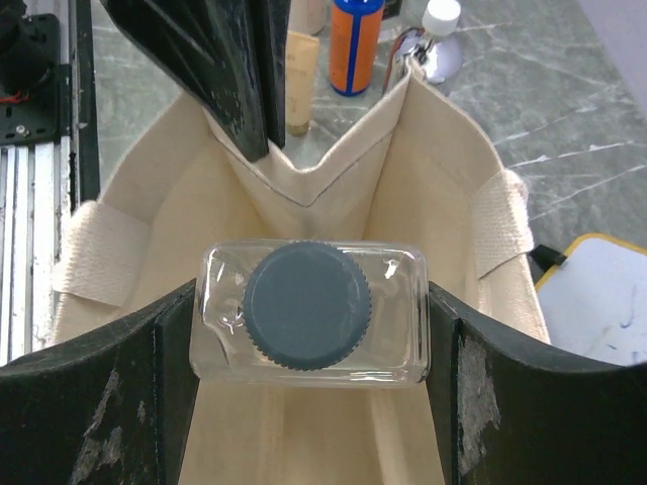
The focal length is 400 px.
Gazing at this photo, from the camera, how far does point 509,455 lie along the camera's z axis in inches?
3.00

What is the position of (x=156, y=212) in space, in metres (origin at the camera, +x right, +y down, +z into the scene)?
(-0.084, -0.013, 0.190)

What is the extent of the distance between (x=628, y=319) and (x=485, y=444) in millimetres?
369

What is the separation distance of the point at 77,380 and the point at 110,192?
4.83 inches

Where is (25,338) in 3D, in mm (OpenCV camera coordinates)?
(-315, 102, 405)

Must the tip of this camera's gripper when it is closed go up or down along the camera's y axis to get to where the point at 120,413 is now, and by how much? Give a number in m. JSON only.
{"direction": "down", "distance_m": 0.017}

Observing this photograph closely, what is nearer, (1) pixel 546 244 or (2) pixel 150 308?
(2) pixel 150 308

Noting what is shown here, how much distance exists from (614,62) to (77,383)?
0.716 m

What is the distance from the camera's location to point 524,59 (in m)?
0.552

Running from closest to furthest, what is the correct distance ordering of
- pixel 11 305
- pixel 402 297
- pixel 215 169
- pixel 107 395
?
1. pixel 107 395
2. pixel 402 297
3. pixel 215 169
4. pixel 11 305

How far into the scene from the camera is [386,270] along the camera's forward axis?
12.7 cm

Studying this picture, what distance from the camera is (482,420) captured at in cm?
8.7

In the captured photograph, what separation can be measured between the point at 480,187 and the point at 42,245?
1.530 feet

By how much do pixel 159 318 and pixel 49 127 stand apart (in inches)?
20.09

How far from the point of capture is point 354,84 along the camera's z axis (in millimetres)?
496

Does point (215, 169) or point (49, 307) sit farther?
point (49, 307)

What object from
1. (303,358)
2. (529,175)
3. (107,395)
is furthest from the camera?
(529,175)

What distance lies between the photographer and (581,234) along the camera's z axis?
46.7 cm

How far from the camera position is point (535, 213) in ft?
1.556

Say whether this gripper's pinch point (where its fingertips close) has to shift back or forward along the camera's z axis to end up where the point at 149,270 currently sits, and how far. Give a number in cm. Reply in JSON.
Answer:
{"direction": "forward", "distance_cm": 4.4}

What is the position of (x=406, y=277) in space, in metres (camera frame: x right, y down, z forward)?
(0.024, 0.012, 0.128)

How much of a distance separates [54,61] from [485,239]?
596 millimetres

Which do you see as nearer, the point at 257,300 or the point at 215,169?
the point at 257,300

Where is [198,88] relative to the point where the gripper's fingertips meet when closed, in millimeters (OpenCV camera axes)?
(-52, -79, 14)

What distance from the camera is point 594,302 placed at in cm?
38.4

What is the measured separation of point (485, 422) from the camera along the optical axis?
0.085 m

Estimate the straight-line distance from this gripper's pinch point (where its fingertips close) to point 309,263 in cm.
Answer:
3.9
